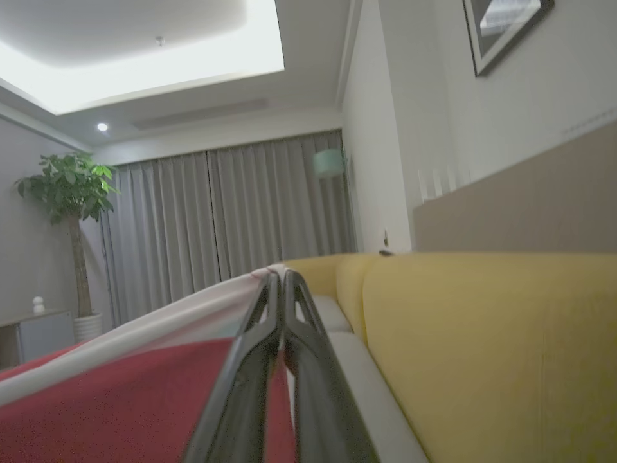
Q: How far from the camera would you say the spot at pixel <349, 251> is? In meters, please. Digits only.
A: 3.60
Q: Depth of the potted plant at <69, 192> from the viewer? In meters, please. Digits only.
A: 2.76
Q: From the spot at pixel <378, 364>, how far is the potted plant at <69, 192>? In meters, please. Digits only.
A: 3.07
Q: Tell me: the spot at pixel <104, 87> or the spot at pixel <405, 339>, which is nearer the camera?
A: spot at pixel <405, 339>
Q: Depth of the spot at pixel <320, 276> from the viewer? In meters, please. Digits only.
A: 2.72
